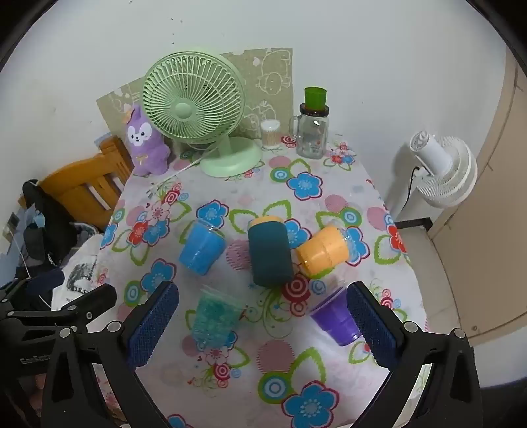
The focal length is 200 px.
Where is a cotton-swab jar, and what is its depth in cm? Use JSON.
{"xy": [269, 128], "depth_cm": 49.9}
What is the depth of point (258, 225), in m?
0.335
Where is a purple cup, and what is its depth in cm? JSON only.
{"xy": [332, 315], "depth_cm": 23.4}
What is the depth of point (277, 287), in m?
0.326
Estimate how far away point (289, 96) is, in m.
0.492
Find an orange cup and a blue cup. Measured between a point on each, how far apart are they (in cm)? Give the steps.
Orange cup: pixel (326, 250), depth ≈ 29.4 cm
Blue cup: pixel (206, 244), depth ≈ 32.0 cm
Difference in the image plane ≈ 18.9 cm
Depth difference = 32.0 − 29.4 = 2.6 cm
Distance = √(difference in the image plane² + depth difference²) = √(18.9² + 2.6²) = 19.1 cm
